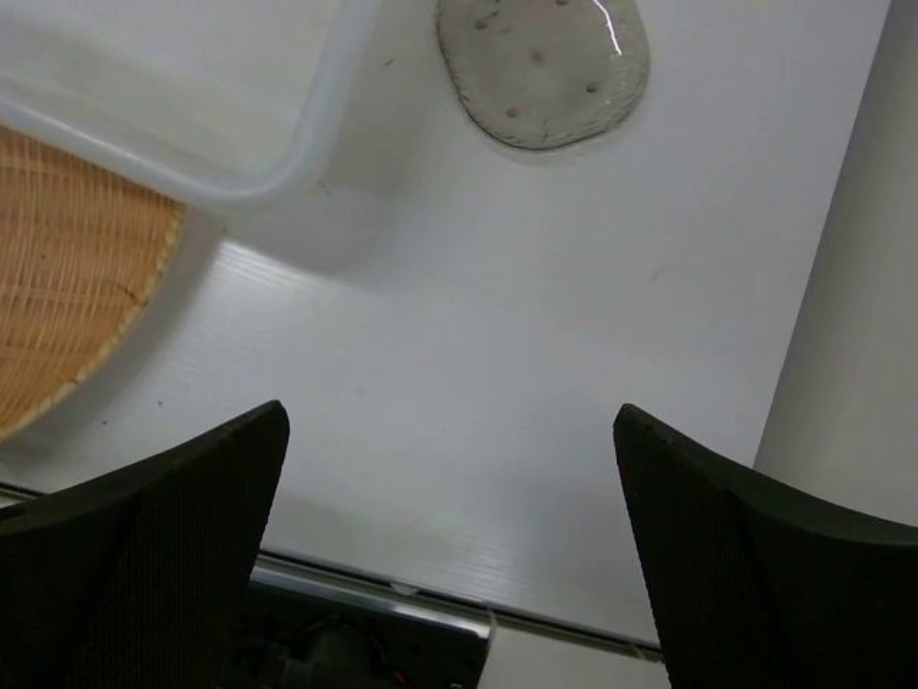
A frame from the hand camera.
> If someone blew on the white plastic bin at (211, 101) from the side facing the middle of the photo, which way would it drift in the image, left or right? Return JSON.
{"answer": "left"}
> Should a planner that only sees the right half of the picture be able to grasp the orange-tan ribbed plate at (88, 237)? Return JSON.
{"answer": "no"}
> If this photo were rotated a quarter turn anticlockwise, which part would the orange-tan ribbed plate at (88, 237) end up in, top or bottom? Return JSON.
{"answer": "bottom"}
